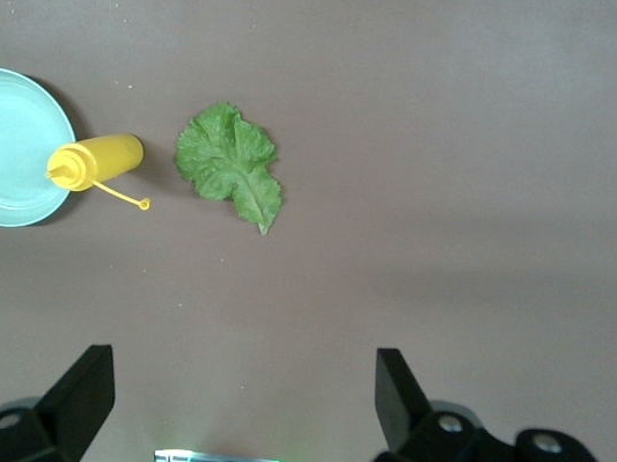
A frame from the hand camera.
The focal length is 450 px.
> How would you describe where the yellow squeeze bottle seen at (81, 165) is, relative to the fingers, on all three gripper axes? Give it in inches. A rough figure will do.
Left: 7 in; up: 2 in; forward: 11 in.
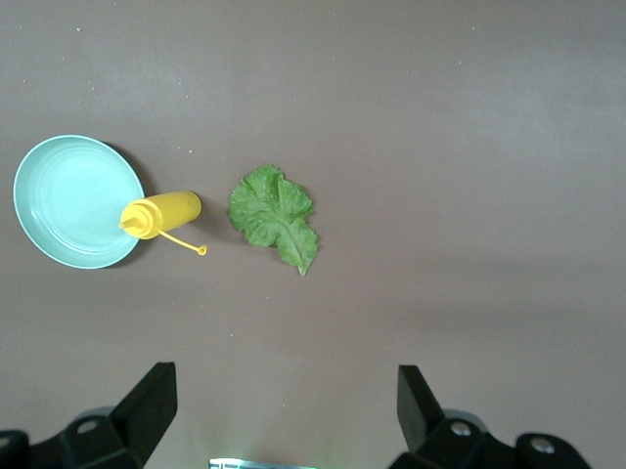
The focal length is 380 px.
> How would you describe where the green lettuce leaf seen at (270, 207) is, relative to the fingers, on all three gripper axes? Give it in inches. A rough figure will do.
Left: 2 in; up: 2 in; forward: 16 in.
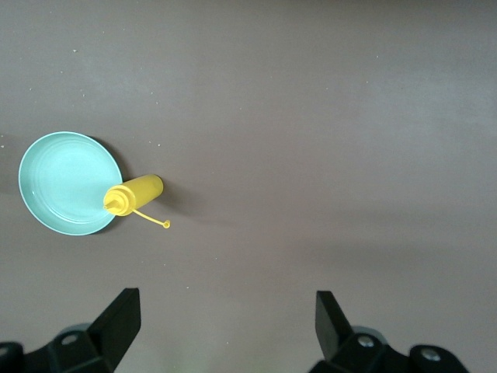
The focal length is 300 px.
> How would you describe where the yellow squeeze bottle seen at (123, 200) is, relative to the fingers, on all three gripper axes? Give it in inches. A rough figure will do.
Left: 7 in; up: 0 in; forward: 11 in.
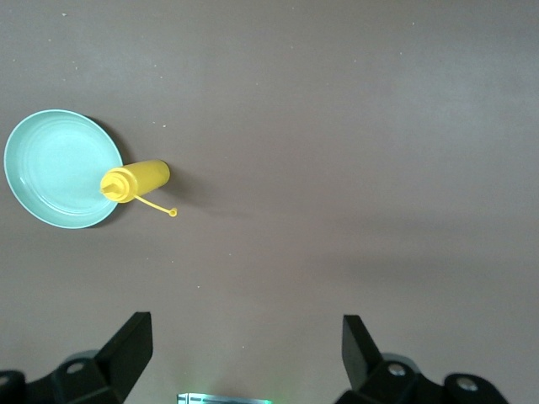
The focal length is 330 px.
> How would you describe where the yellow squeeze bottle seen at (124, 184) is, relative to the fingers, on all three gripper axes? Give it in inches. A rough figure will do.
Left: 7 in; up: 2 in; forward: 10 in.
